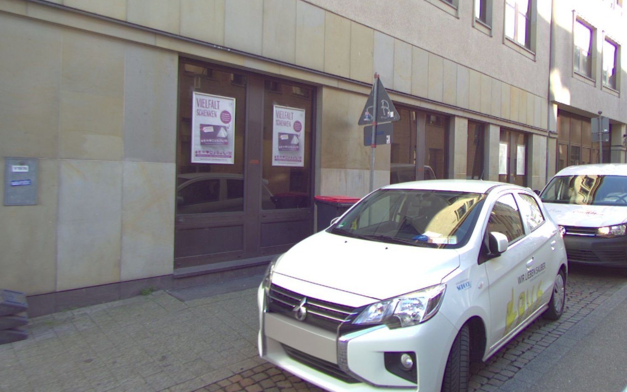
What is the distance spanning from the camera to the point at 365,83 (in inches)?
283

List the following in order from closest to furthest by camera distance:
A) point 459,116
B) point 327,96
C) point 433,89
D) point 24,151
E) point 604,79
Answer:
point 24,151, point 327,96, point 433,89, point 459,116, point 604,79

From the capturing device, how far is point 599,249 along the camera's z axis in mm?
6333

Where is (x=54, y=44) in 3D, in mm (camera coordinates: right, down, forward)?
(-2557, -1438, 4018)

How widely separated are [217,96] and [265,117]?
0.79 metres

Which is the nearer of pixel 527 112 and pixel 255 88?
pixel 255 88

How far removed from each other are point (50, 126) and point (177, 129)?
4.50 feet

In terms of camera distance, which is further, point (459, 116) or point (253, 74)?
point (459, 116)

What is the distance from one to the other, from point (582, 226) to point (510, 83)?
6.02 meters

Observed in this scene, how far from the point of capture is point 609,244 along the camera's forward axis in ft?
20.5

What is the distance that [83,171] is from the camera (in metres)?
4.29

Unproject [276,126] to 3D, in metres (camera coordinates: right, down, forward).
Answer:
(-0.55, -1.00, 6.13)

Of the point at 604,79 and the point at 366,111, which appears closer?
the point at 366,111

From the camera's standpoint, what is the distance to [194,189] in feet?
17.9

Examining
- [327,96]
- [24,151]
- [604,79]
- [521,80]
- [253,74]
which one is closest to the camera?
[24,151]

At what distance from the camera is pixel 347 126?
273 inches

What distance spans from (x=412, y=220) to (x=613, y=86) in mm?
17102

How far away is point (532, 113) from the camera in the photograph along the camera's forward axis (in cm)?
1239

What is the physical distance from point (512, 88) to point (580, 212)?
585cm

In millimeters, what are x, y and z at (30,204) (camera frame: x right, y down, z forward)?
(-2714, 73, 3989)

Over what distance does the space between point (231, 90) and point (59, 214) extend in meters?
2.52

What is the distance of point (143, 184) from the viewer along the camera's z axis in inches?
185

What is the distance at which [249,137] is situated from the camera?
5784 mm
